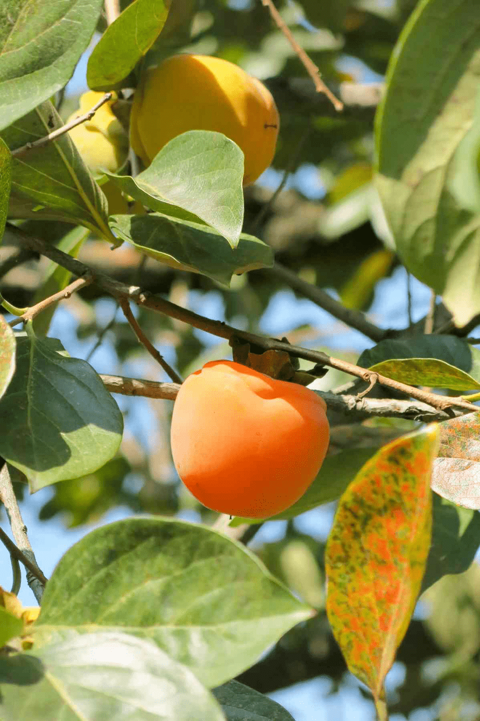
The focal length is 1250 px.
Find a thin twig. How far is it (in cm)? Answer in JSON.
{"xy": [328, 397], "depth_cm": 66.7}
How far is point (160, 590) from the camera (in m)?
0.496
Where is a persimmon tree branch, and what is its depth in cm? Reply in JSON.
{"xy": [225, 328], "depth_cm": 65.0}
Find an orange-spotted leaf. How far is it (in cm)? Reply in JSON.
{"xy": [379, 554], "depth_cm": 49.1}
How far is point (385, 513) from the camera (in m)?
0.486
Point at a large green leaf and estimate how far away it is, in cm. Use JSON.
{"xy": [172, 593], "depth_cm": 49.6}
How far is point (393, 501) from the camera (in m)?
0.480
